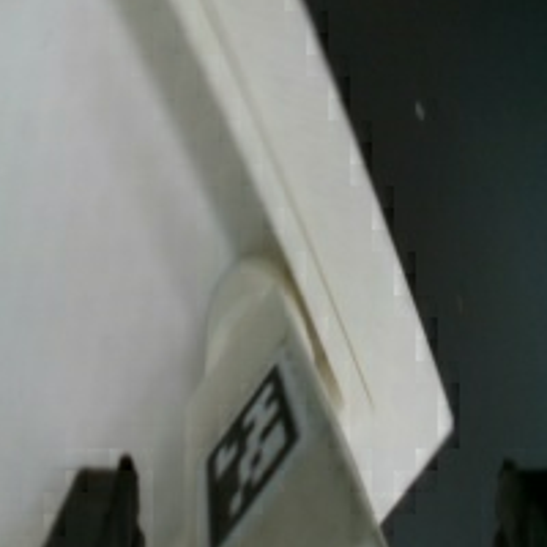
What's the depth to the spot at (239, 367)? Report lengths in centimetres. Number only.
10.3

Which is the more distant of the spot at (277, 67) and the tagged leg @ (252, 449)?
spot at (277, 67)

The spot at (466, 313) closer than the spot at (129, 91)?
no

For the log: distance between the spot at (80, 36) and the tagged leg @ (252, 449)? Report lengths in centimetres. Number only.
9.5

By what amount is the spot at (534, 239) deeper than the spot at (220, 408)? Report lengths in centimetres. Number only.
6.4

Judging from the image, how far is the spot at (466, 313) from the spot at (277, 67)? Report lengths in centimetres. Number only.
9.7

Please report the distance between the lens and the spot at (80, 36). Report lengths in centimetres. Number only.
13.4

What's the straight distance from the spot at (534, 239) over to the spot at (220, 408)? Report lengths in centimetres. Number only.
13.2

